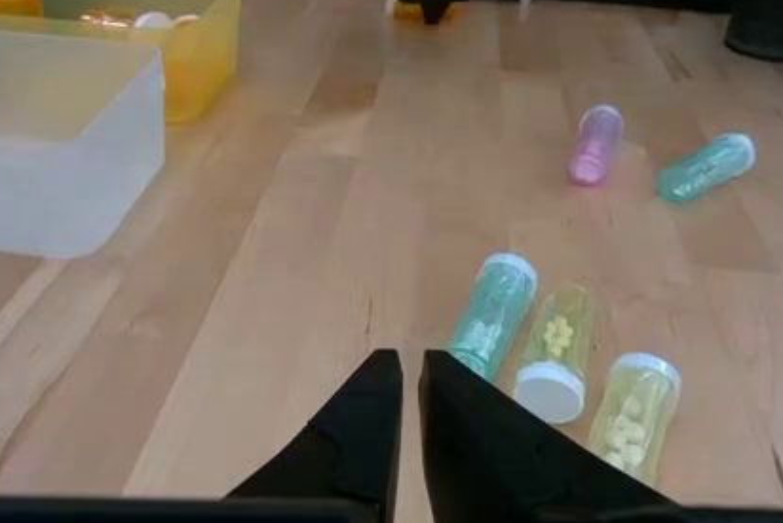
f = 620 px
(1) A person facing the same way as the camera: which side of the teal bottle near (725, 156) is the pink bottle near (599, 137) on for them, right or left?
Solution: left
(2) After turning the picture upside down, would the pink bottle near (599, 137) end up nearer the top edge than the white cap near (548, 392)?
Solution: no
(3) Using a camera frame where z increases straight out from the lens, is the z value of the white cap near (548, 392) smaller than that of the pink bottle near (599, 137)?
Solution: yes
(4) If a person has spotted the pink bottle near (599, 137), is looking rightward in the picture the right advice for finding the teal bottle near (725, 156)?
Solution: yes
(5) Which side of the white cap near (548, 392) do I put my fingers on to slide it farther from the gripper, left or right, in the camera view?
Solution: left
